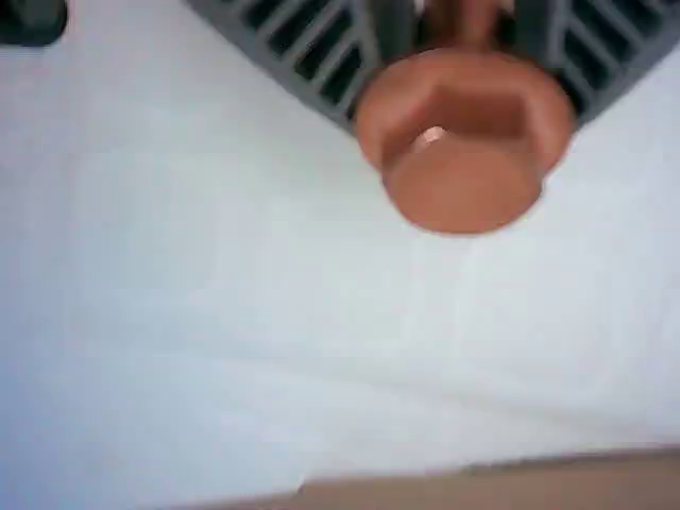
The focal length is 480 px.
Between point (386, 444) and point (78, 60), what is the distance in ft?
1.047

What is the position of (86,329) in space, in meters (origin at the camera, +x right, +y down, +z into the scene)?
(-0.159, 0.047, 0.303)

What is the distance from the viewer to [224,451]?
29.6cm

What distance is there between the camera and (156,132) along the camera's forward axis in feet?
1.053

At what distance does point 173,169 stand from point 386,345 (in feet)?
0.612

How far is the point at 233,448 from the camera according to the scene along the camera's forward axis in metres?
0.297

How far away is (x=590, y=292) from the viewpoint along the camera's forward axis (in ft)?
1.138

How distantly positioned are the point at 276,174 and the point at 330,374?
141mm

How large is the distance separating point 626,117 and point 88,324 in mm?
389

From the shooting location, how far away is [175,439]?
29.4 cm

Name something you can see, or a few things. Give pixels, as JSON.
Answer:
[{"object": "copper-coloured plastic bolt", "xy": [462, 148]}]

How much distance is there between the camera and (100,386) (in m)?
0.296

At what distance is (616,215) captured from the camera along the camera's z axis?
13.75 inches

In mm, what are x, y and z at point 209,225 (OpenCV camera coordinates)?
(-88, -20, 327)

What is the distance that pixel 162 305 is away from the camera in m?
0.313
